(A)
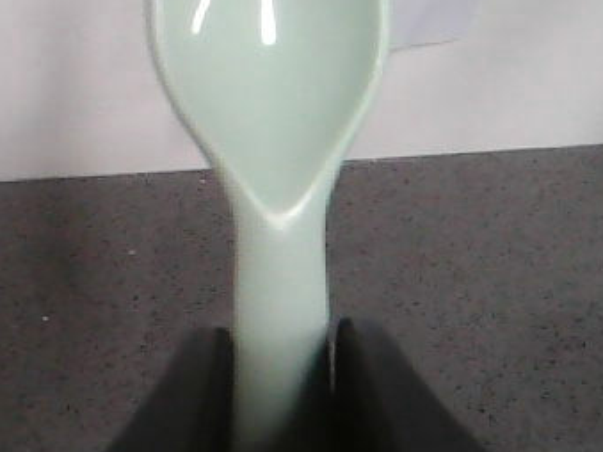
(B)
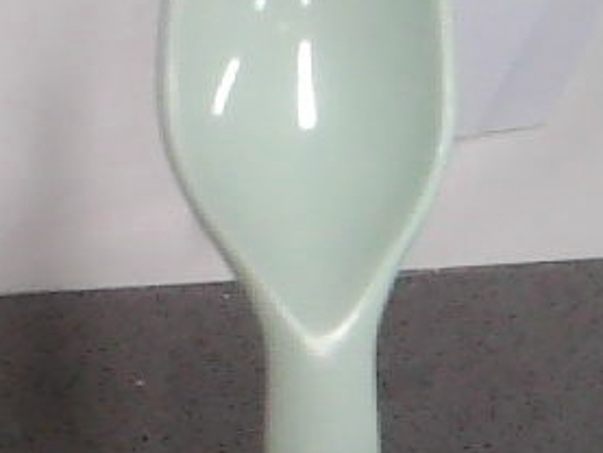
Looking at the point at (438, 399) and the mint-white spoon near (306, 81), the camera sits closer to the mint-white spoon near (306, 81).
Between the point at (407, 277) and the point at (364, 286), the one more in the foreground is the point at (364, 286).
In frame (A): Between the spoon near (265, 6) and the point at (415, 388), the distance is 6 cm.
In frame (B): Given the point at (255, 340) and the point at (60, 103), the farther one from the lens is the point at (255, 340).
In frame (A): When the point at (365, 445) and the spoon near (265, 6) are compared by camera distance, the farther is the spoon near (265, 6).
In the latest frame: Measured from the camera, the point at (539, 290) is 64 cm away.
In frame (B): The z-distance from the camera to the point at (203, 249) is 59 cm.
